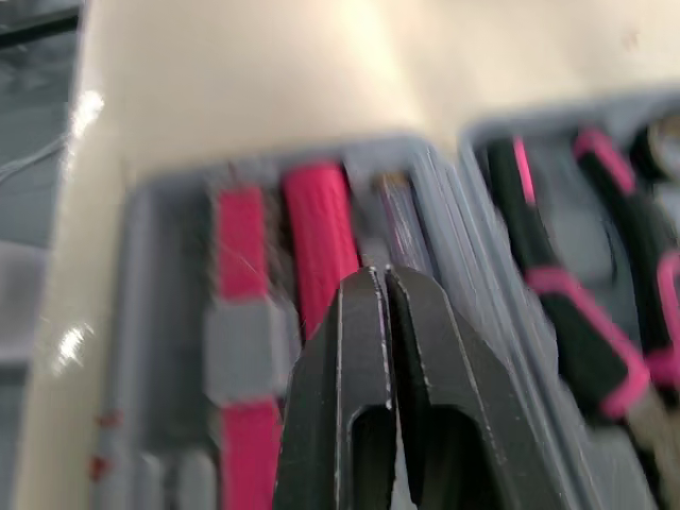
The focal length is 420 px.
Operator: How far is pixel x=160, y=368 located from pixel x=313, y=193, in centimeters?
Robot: 7.9 cm
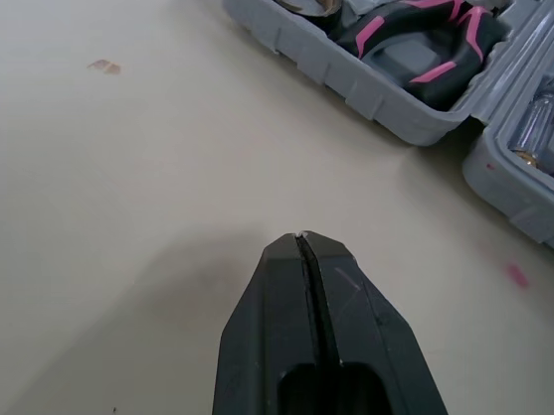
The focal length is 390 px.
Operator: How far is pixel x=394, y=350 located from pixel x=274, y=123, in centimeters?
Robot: 9.4 cm
